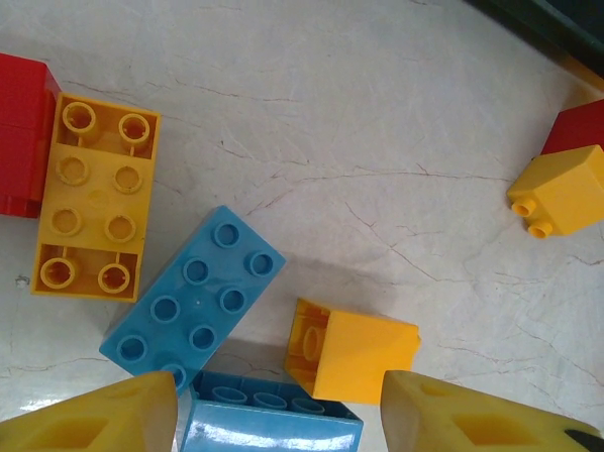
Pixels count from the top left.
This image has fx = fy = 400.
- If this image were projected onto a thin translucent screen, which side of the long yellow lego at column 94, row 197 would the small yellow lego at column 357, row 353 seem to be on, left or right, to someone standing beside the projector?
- right
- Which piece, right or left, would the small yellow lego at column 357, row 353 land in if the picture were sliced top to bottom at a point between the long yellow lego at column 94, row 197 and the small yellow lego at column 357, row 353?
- right
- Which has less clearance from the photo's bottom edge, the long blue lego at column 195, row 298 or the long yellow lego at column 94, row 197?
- the long blue lego
